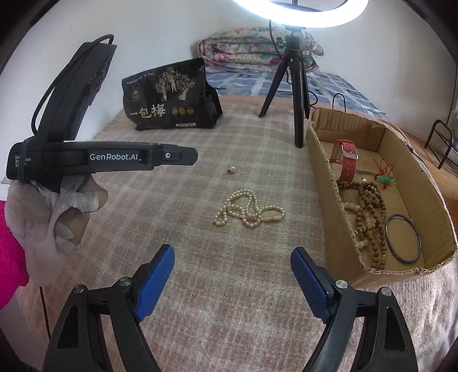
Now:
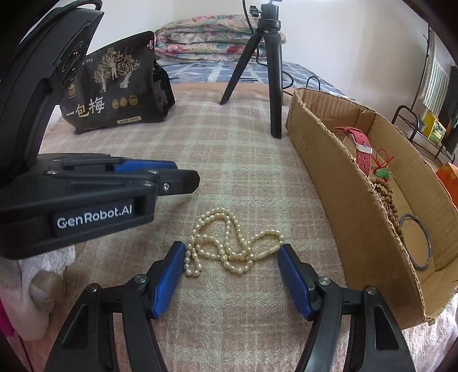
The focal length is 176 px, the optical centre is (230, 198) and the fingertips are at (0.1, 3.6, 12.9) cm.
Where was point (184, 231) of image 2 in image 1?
[222, 200]
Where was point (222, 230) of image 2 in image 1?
[245, 202]
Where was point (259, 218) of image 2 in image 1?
[271, 198]
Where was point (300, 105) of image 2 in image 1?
[309, 123]
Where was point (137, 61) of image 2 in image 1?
[192, 80]
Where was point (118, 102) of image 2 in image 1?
[177, 110]
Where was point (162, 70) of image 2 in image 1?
[212, 87]
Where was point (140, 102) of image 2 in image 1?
[195, 112]
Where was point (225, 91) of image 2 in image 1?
[263, 106]
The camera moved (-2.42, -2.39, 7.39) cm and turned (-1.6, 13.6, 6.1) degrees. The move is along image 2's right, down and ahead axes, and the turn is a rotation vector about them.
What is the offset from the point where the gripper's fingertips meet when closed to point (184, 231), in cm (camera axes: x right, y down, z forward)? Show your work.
Same point in image 1: (222, 200)
Lens distortion: small
With the camera's turn undone = (222, 200) rotated by (1.6, -13.6, -6.1) degrees = (179, 198)
Disparity in y = 198 - 231 = -33 px
Pixels from centre = 198 - 198 = 0 px
Depth = (focal length · move down - pixels from centre · move ahead) / disparity = (176 · (-2.39) - 0 · 7.39) / (-33) = (-420.64 - 0) / (-33) = -420.64 / (-33) = 12.7 cm
Right of the camera = (x - centre x) · depth / focal length = (184 - 230) · 12.7 / 176 = -3.3 cm
Down from the camera = (y - centre y) · depth / focal length = (231 - 198) · 12.7 / 176 = 2.4 cm
From the fingertips = (right, down, depth) - fingertips = (-3.3, 2.4, 12.7) - (0.1, 3.6, 12.9) = (-3.4, -1.2, -0.2) cm
Between the fingers? maybe
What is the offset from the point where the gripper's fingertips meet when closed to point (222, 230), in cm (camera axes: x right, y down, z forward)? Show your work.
Same point in image 1: (245, 202)
Lens distortion: small
With the camera's turn undone = (245, 202) rotated by (1.6, -13.6, -6.1) degrees = (203, 198)
Disparity in y = 198 - 230 = -32 px
Pixels from centre = 198 - 198 = 0 px
Depth = (focal length · move down - pixels from centre · move ahead) / disparity = (176 · (-2.39) - 0 · 7.39) / (-32) = (-420.64 - 0) / (-32) = -420.64 / (-32) = 13.1 cm
Right of the camera = (x - centre x) · depth / focal length = (222 - 230) · 13.1 / 176 = -0.6 cm
Down from the camera = (y - centre y) · depth / focal length = (230 - 198) · 13.1 / 176 = 2.4 cm
From the fingertips = (right, down, depth) - fingertips = (-0.6, 2.4, 13.1) - (0.1, 3.6, 12.9) = (-0.7, -1.2, 0.2) cm
Between the fingers? maybe
